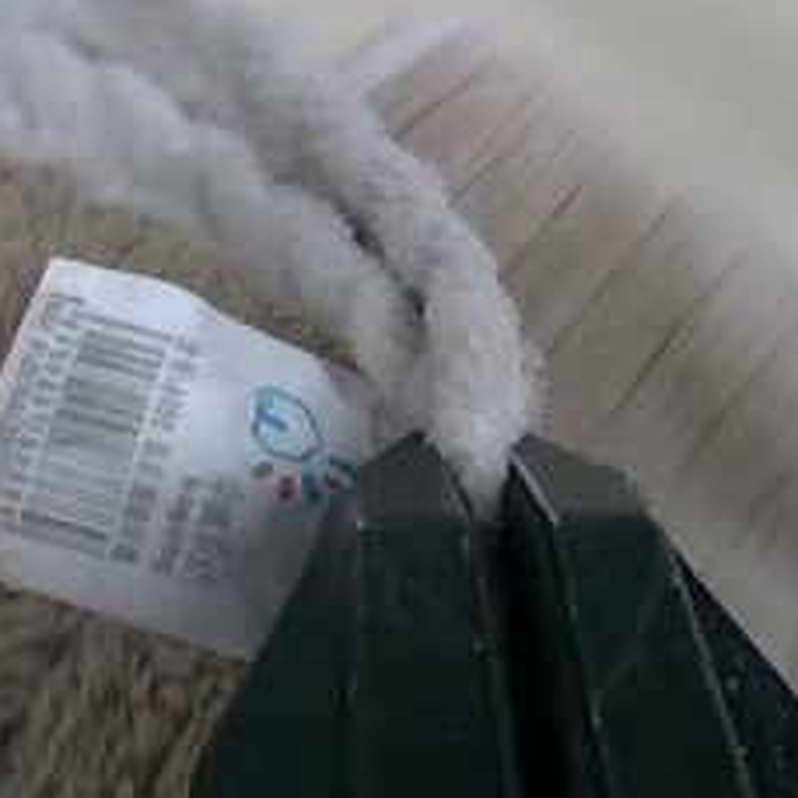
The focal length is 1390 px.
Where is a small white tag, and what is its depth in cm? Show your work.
Pixel: (131, 456)
Endpoints: (121, 619), (228, 316)
Size in pixels = √((228 - 121)² + (619 - 316)²) = 321 px
Real size ≈ 2.5 cm
Distance from the camera = focal length · real size / size in pixels = 1390 · 2.5 / 321 = 10.8 cm
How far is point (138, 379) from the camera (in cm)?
10.4
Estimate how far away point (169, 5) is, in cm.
13.0
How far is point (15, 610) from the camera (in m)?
0.106
